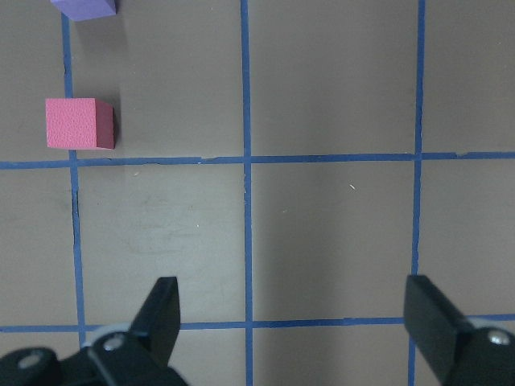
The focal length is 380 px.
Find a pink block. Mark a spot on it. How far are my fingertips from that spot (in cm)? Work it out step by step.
Where the fingertips would meet: pixel (291, 282), depth: about 15.9 cm
Pink block: pixel (79, 122), depth: about 45.5 cm
Forward = object depth - fingertip depth = 45.5 - 15.9 = 29.6 cm
Right of the fingertips: about -23.5 cm
Down from the fingertips: about -12.2 cm
Total distance = sqrt(forward^2 + right^2 + down^2) = sqrt(29.6^2 + (-23.5)^2 + (-12.2)^2) = 39.7 cm
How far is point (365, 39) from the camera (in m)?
0.512
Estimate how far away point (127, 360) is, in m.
0.091
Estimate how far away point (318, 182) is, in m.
0.529
